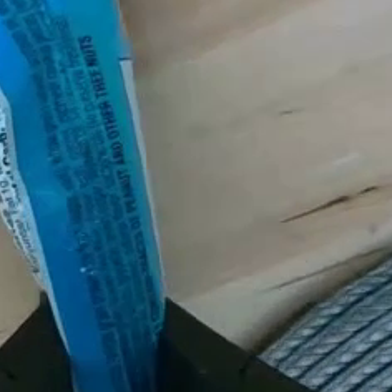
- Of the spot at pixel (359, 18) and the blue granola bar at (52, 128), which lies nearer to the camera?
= blue granola bar at (52, 128)
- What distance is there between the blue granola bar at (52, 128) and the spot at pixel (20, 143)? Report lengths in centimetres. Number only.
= 0.5
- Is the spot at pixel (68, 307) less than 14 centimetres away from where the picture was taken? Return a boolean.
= True
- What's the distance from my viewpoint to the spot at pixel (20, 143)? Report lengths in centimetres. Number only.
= 7.3
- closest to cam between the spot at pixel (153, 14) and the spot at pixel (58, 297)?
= spot at pixel (58, 297)
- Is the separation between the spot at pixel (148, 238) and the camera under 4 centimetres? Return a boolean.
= False
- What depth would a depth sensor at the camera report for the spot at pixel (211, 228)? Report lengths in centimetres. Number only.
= 11.1
